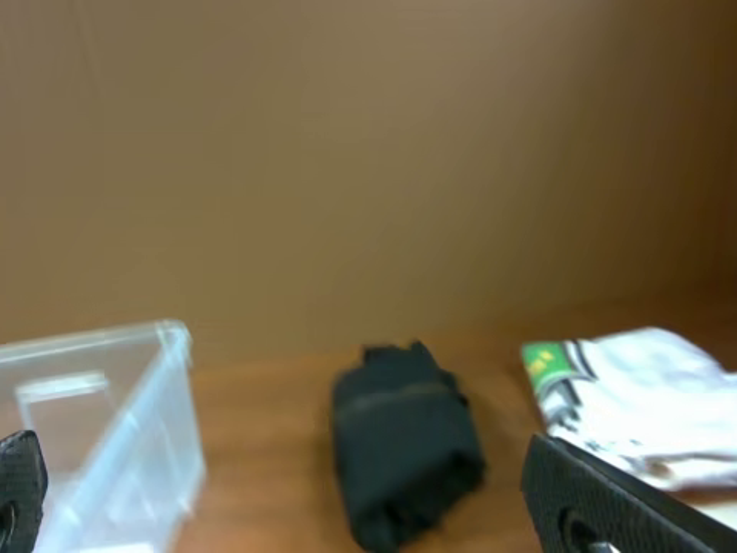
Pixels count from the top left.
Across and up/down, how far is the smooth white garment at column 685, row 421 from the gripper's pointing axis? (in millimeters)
279 mm right; 173 mm down
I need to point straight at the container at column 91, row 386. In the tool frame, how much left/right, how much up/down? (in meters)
0.192 m left; 0.214 m down
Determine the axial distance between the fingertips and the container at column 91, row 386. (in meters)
0.303 m
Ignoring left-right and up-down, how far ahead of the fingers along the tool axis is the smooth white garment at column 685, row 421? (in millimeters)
210 mm
